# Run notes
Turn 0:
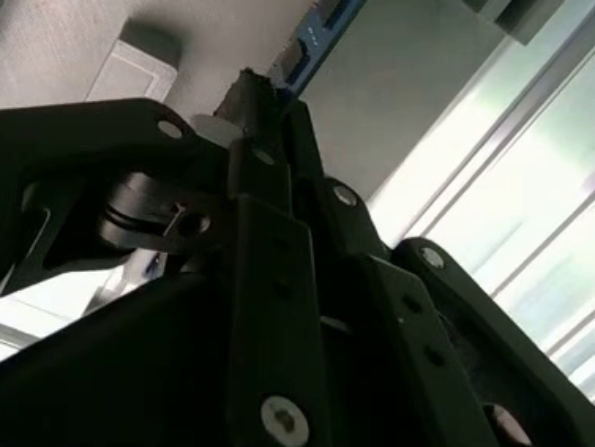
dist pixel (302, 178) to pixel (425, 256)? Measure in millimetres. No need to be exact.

29 mm

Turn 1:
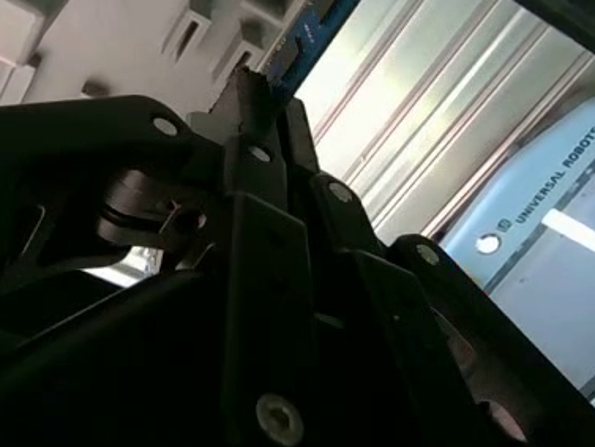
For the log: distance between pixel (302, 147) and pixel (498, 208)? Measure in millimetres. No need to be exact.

323 mm

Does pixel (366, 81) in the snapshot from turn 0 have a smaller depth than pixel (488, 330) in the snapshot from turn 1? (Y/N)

N

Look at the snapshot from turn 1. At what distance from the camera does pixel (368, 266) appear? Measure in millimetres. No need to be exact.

102 mm

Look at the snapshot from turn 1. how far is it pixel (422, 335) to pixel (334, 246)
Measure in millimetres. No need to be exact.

25 mm

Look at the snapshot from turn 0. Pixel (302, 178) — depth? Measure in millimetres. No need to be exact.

130 mm

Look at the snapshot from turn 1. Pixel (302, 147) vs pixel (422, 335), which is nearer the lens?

pixel (422, 335)

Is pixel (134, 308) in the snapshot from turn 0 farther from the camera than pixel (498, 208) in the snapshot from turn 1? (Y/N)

N

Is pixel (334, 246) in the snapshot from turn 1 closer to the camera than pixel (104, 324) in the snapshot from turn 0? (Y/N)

N

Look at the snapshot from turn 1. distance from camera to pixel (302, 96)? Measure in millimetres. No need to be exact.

410 mm

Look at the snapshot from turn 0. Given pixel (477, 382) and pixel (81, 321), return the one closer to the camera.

pixel (81, 321)

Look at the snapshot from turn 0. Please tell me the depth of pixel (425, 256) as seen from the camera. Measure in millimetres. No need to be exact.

123 mm

